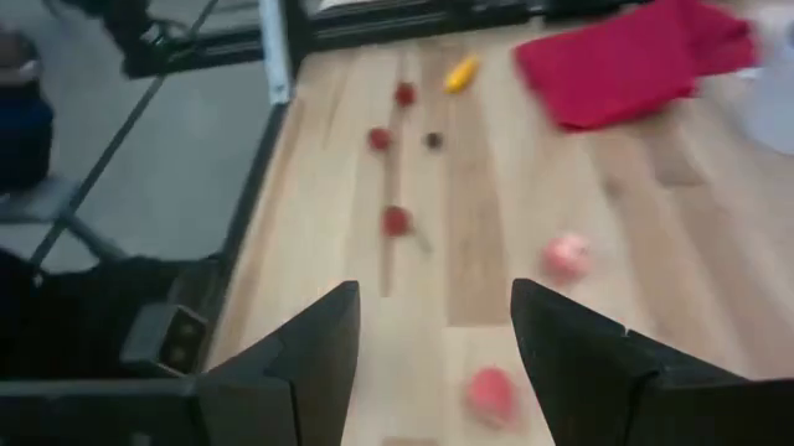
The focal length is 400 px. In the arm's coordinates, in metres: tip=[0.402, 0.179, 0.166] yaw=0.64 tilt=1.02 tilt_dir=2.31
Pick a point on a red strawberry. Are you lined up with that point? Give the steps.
Red strawberry: pixel (490, 394)
Going straight down, the gripper lands at: (459, 428)
Offset right in the image ≈ 0.020 m
Offset up in the image ≈ 0.014 m
Image right, in the arm's axes = (cos(yaw), sin(yaw)) = (cos(0.64), sin(0.64)) = (0.802, 0.597)
Image up, in the arm's axes = (-sin(yaw), cos(yaw)) = (-0.597, 0.802)
Move = offset right × image right + offset up × image up = 0.020 × (0.802, 0.597) + 0.014 × (-0.597, 0.802) = (0.008, 0.023) m
Goal = tip + move = (0.402, 0.179) + (0.008, 0.023) = (0.410, 0.202) m
Length of the move = √(0.008² + 0.023²) = 0.024 m
Lined up (within 0.02 m)? 0.024 ≥ 0.02, so no
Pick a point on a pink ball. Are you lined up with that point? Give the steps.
Pink ball: pixel (566, 257)
Going straight down, the gripper lands at: (459, 428)
Offset right in the image ≈ 0.085 m
Offset up in the image ≈ 0.105 m
Image right, in the arm's axes = (cos(yaw), sin(yaw)) = (cos(0.64), sin(0.64)) = (0.802, 0.597)
Image up, in the arm's axes = (-sin(yaw), cos(yaw)) = (-0.597, 0.802)
Move = offset right × image right + offset up × image up = 0.085 × (0.802, 0.597) + 0.105 × (-0.597, 0.802) = (0.005, 0.135) m
Goal = tip + move = (0.402, 0.179) + (0.005, 0.135) = (0.407, 0.314) m
Length of the move = √(0.005² + 0.135²) = 0.135 m
Lined up (within 0.02 m)? 0.135 ≥ 0.02, so no
